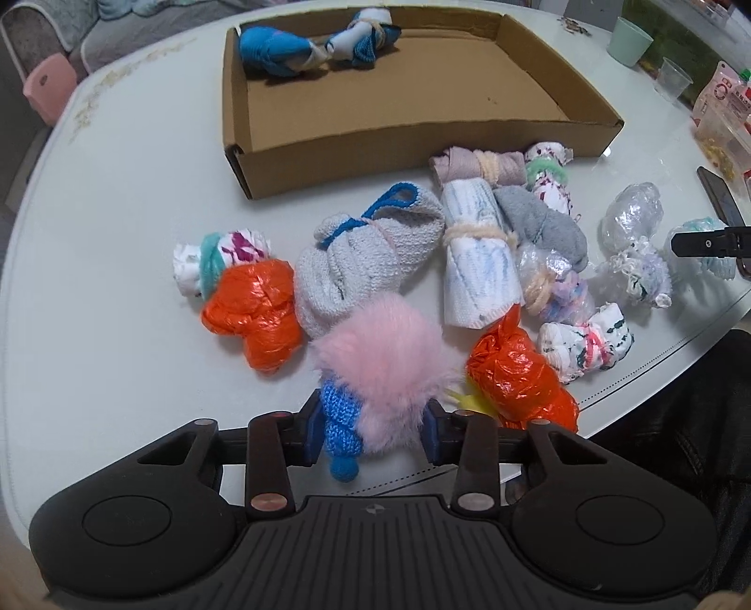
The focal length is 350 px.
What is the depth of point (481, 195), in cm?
17.6
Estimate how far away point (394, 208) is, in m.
0.17
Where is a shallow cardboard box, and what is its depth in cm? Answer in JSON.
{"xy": [465, 77], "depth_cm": 27.9}
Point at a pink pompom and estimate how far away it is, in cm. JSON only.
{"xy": [389, 354], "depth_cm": 12.8}
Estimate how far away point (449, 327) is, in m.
0.19
